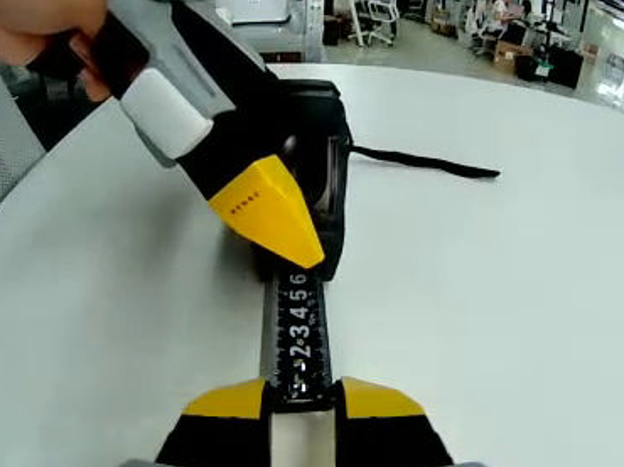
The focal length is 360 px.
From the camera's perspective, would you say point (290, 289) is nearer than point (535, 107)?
Yes

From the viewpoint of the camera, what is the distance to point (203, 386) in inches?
5.35

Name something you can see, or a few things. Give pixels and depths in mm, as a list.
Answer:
- case (317, 171): 151 mm

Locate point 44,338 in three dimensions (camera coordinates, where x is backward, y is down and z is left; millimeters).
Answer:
(-140, 56, 136)

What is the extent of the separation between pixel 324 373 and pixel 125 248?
0.460ft

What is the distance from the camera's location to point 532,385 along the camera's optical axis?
135 millimetres

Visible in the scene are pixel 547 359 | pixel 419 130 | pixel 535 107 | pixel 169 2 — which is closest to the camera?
pixel 169 2

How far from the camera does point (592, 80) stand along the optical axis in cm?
374.9

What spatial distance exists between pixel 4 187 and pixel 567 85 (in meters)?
5.402

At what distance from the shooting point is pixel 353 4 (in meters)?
3.667

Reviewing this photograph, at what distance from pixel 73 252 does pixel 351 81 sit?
386 mm

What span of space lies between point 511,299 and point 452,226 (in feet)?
0.214

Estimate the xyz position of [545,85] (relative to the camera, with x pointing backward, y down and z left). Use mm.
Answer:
(-3483, -1804, -2927)

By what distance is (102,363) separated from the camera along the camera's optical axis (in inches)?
5.39

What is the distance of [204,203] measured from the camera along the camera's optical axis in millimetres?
230

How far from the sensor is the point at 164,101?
10.7 cm

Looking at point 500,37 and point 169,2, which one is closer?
point 169,2

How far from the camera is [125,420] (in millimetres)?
119
